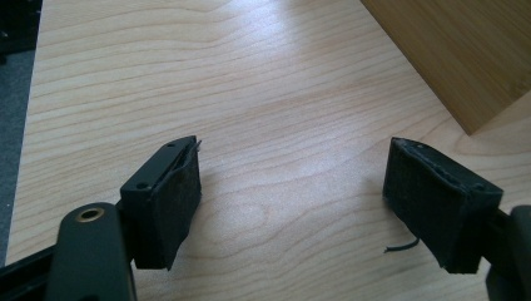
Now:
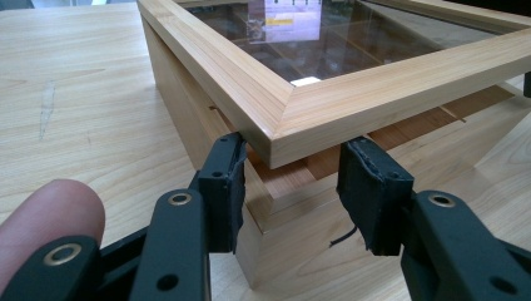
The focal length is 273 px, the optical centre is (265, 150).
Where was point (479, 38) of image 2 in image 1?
out of view
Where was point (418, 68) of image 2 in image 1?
out of view
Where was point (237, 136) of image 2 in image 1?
on the gripper
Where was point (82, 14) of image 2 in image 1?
out of view
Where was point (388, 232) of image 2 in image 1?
on the gripper
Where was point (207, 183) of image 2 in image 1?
on the gripper
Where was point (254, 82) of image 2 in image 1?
out of view
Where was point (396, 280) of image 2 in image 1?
out of view
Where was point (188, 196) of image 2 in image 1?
on the gripper
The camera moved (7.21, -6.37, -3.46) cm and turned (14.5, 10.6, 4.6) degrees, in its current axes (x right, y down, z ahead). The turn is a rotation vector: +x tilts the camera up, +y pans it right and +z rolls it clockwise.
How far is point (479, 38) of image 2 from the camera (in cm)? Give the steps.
Same point in image 1: out of view, so can't triangulate
Estimated depth ≈ 20.5 cm
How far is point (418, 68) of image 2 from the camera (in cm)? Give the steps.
Same point in image 1: out of view, so can't triangulate
Estimated depth ≈ 12.0 cm
